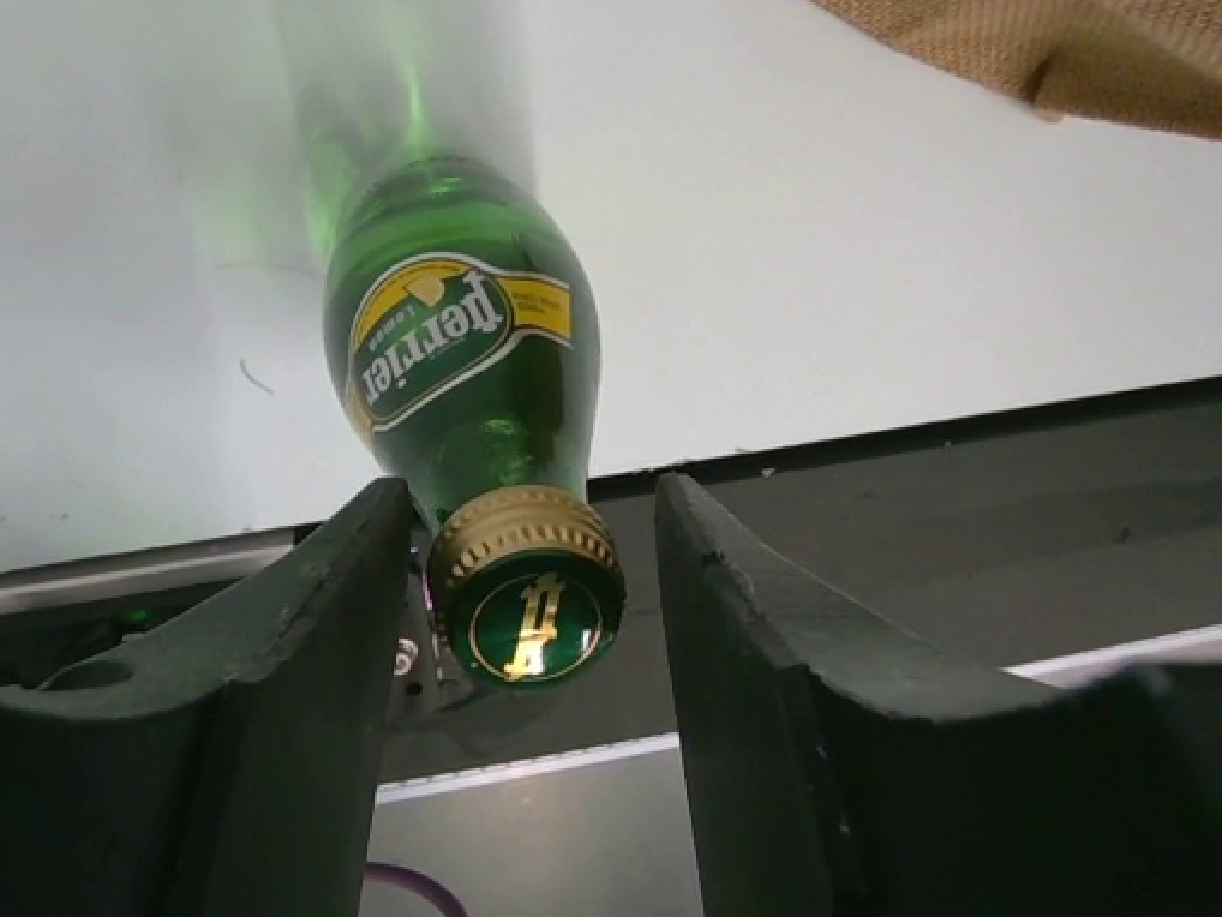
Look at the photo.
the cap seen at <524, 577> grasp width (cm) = 2.6
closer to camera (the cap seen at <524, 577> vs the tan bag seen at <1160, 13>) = cap
